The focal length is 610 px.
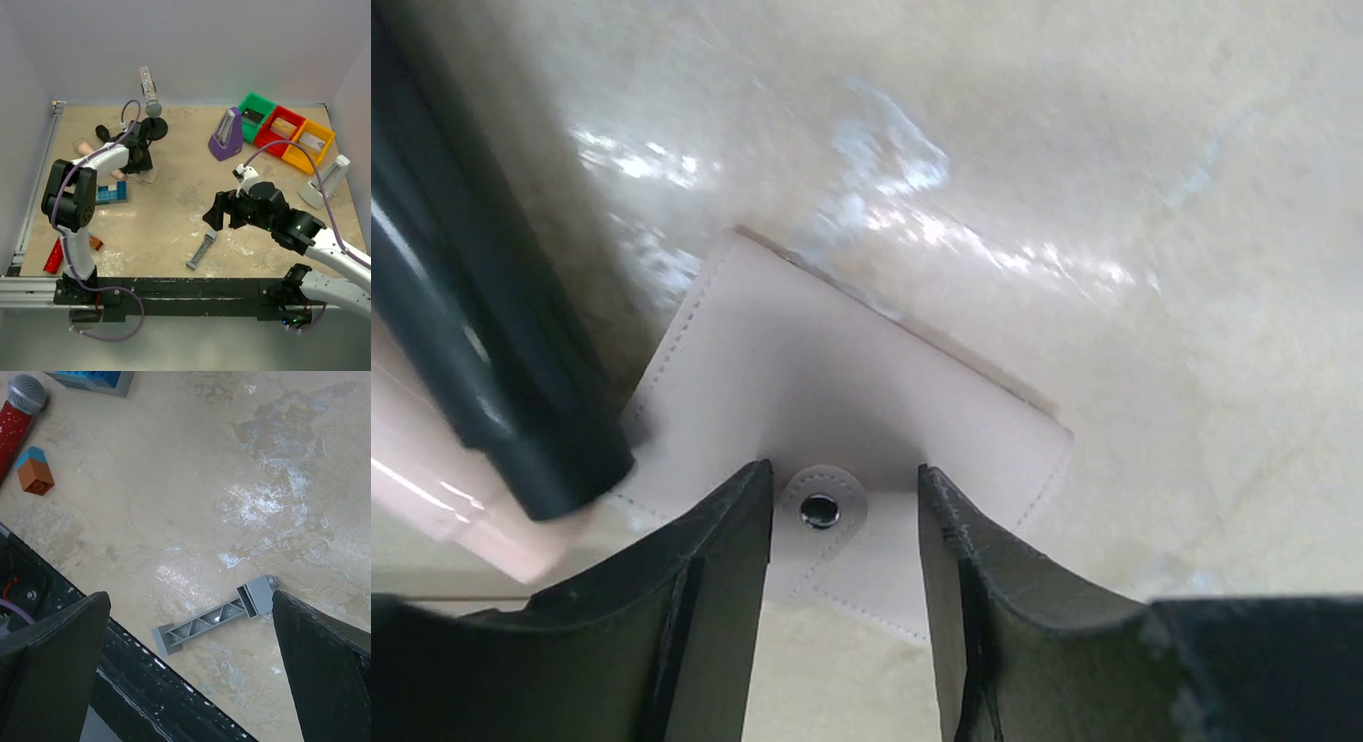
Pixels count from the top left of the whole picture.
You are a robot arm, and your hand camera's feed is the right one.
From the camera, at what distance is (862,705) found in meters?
0.196

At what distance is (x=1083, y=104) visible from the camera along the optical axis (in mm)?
144

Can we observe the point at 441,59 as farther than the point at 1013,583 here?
Yes

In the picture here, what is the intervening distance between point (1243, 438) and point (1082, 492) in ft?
0.168

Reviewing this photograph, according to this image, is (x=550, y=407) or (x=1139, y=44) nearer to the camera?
(x=550, y=407)

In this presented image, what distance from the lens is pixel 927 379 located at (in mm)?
160

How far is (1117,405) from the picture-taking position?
17.1 centimetres

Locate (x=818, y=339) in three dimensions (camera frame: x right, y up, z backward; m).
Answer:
(-0.014, 0.009, -0.149)

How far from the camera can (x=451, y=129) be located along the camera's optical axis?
0.106 metres

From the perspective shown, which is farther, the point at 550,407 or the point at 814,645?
the point at 814,645

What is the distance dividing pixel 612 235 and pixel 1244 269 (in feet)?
0.536

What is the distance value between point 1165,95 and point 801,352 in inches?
4.29

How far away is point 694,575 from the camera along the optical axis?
82 millimetres

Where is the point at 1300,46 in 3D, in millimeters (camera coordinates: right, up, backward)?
(103, 80, -146)

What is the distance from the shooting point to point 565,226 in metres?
0.140

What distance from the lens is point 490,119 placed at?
0.132 m

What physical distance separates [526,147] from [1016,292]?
0.397ft
